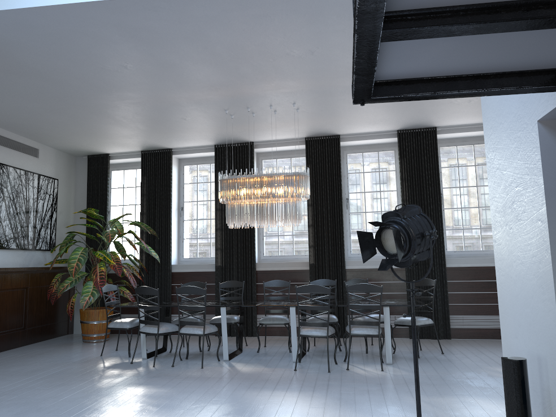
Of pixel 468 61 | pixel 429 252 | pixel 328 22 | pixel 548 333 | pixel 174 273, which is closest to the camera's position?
pixel 468 61

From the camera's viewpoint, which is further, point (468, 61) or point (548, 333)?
point (548, 333)

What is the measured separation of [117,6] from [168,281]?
5666mm

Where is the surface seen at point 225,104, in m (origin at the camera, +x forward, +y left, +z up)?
(6.63, 0.70, 1.39)

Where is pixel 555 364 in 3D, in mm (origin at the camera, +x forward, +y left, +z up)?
(2525, -1378, -774)

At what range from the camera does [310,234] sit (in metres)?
8.34

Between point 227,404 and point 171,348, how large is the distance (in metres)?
2.89

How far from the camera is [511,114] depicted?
296 centimetres

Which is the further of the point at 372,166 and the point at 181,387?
the point at 372,166

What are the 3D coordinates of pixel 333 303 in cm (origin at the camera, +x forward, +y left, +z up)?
(627, -68, -117)

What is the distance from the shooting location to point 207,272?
28.7 ft

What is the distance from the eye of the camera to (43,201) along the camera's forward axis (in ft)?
27.9

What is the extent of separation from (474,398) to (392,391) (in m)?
0.71

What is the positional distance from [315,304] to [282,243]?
113 inches

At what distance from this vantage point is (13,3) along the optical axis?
4.03 metres

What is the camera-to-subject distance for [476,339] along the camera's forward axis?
7.60m

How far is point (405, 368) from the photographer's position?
18.7 ft

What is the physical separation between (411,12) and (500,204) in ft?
6.83

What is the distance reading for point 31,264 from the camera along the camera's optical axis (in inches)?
323

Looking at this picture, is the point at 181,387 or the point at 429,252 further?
the point at 181,387

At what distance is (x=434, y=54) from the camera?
1.90 m

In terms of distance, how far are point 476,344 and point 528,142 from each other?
17.2 feet

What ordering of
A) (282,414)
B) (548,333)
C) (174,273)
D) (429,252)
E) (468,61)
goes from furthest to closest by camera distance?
1. (174,273)
2. (282,414)
3. (429,252)
4. (548,333)
5. (468,61)
